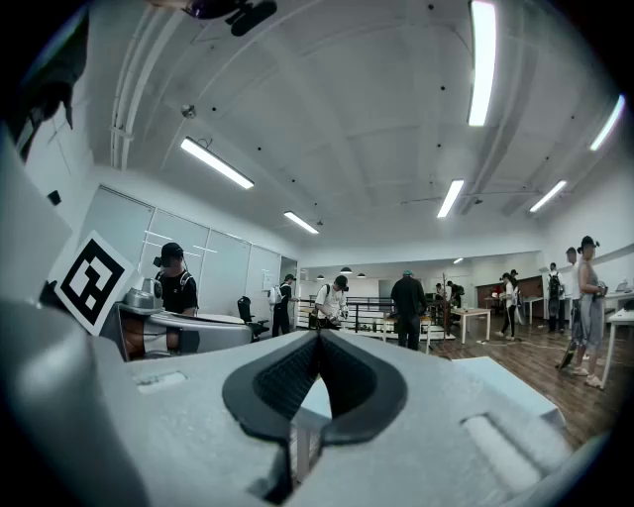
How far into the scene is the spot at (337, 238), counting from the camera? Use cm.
498.9 centimetres
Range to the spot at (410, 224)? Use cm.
401.0 centimetres
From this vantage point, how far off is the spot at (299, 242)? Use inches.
210.9 inches
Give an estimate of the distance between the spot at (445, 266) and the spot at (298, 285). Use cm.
664.0 centimetres
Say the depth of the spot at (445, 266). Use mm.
5750 millimetres
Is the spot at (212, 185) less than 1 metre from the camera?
no
